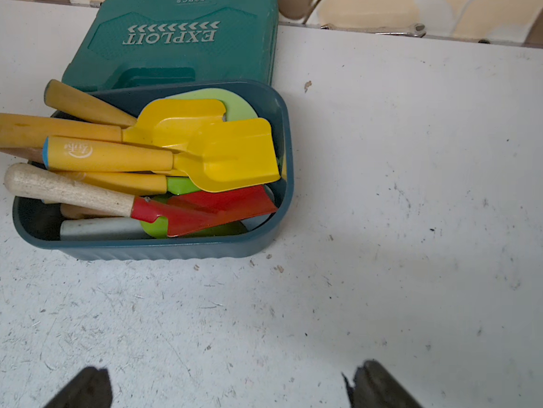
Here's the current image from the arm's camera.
Prompt: i need the depth for the storage box located at (x=156, y=251)
Response: 25.9 cm or so.

Prompt: How far away from the viewer does the spot at pixel (x=299, y=209) sit?
Response: 31.9 cm, roughly.

Prompt: What is the true 3D distance from the storage box located at (x=156, y=251) to the spot at pixel (x=159, y=319)?
Response: Around 5.8 cm.

Prompt: the depth at the spot at pixel (x=212, y=113)?
Response: 30.5 cm or so.

Prompt: farther from camera: the spot at pixel (x=493, y=333) than the spot at pixel (x=467, y=180)?
Response: No.

Prompt: I need to know which is nearer the camera, the spot at pixel (x=452, y=230) or the spot at pixel (x=159, y=319).
Response: I'd say the spot at pixel (x=159, y=319).

Prompt: Compute the norm of the vector from the spot at pixel (x=452, y=230) to the spot at pixel (x=299, y=209).
Response: About 13.4 cm.

